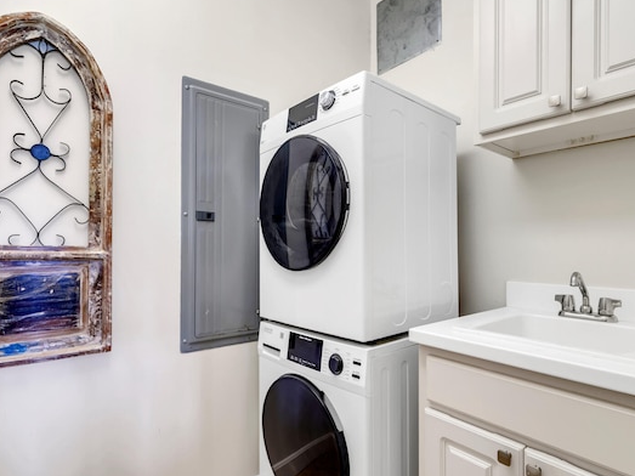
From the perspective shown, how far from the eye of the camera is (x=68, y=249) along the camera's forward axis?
4.62 feet

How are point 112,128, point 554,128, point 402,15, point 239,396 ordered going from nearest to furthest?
point 554,128
point 112,128
point 239,396
point 402,15

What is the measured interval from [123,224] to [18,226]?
0.32 meters

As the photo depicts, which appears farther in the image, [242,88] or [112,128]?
[242,88]

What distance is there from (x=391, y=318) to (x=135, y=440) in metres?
1.15

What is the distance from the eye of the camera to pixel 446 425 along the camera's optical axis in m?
1.13

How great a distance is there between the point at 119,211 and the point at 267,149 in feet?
2.12

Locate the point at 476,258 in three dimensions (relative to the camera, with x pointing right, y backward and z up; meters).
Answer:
(0.79, -1.83, -0.10)

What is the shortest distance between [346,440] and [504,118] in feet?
4.16

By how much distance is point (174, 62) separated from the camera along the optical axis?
1695 millimetres

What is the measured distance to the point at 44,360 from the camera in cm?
135

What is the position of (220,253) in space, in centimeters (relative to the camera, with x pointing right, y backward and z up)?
(-45, -178, -7)

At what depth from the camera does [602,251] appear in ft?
4.60

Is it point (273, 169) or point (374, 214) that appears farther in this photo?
point (273, 169)

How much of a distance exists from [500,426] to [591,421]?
235mm

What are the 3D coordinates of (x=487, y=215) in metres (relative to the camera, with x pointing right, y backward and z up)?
(0.82, -1.79, 0.11)

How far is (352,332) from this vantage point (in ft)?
4.14

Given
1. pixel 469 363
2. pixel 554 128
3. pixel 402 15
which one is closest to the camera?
pixel 469 363

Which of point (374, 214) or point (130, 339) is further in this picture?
point (130, 339)

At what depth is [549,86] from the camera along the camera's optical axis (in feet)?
4.07

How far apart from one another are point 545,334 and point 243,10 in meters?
2.00

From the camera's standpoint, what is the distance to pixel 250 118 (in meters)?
1.89

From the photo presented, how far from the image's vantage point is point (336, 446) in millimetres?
1247
